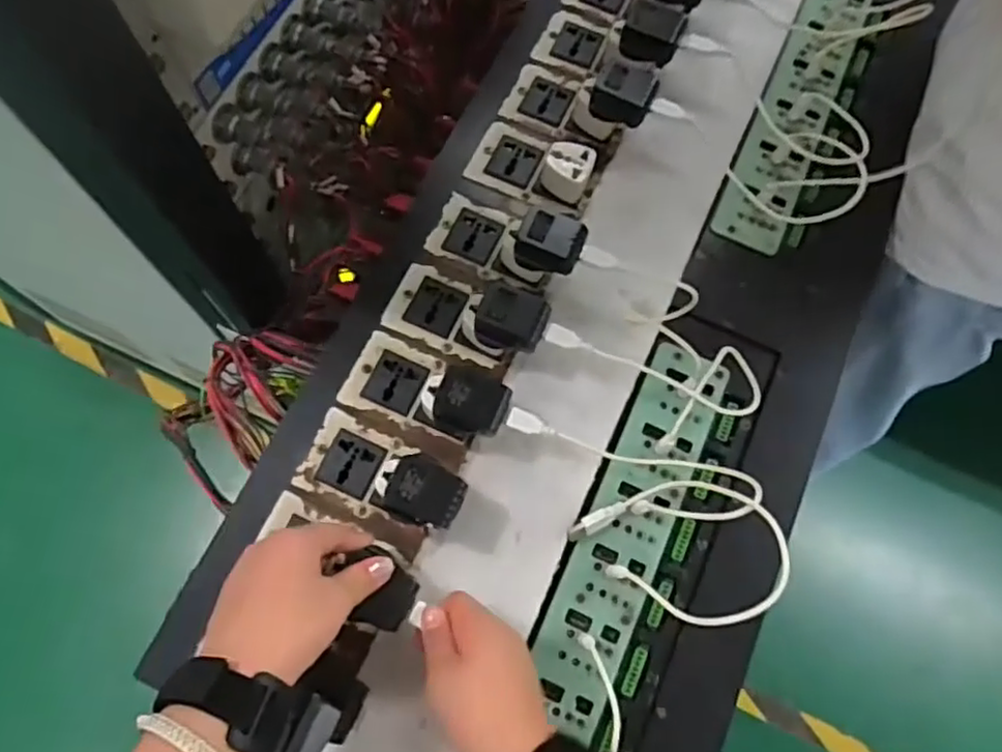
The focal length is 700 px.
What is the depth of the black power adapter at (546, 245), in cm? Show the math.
Opposite edges: (515, 234), (582, 251)
Physical size ≈ 5.2 cm
Apparent size = √((582 - 515)² + (251 - 234)²) = 69 px
Depth = focal length × physical size / apparent size = 700 × 5.2 / 69 = 52.8 cm
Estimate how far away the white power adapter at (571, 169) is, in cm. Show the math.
Opposite edges: (579, 143), (558, 200)
Physical size ≈ 5.0 cm
Apparent size = √((579 - 558)² + (200 - 143)²) = 61 px
Depth = focal length × physical size / apparent size = 700 × 5.0 / 61 = 57.4 cm
